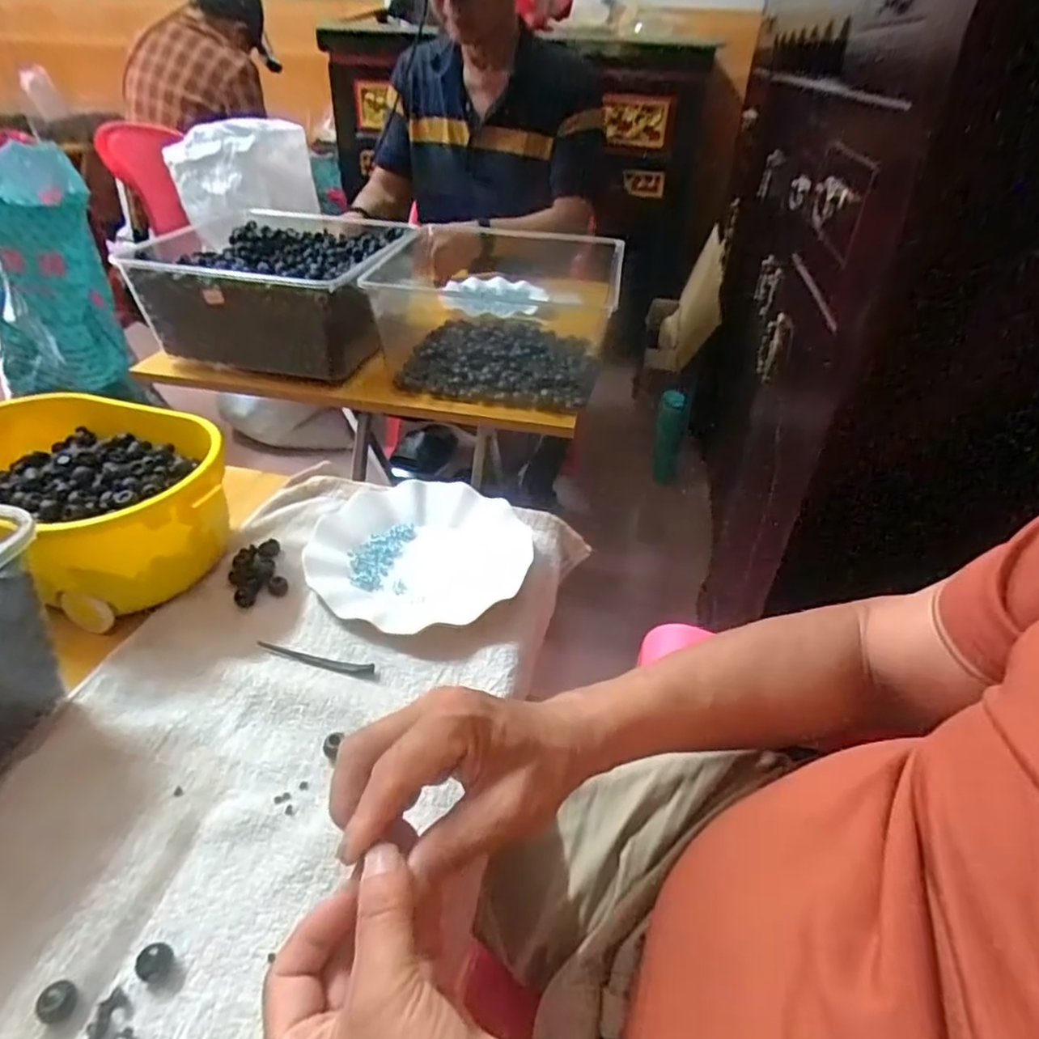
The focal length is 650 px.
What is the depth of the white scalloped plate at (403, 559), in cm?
57.0
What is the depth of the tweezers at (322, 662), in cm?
46.7
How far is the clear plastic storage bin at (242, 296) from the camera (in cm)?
90.4
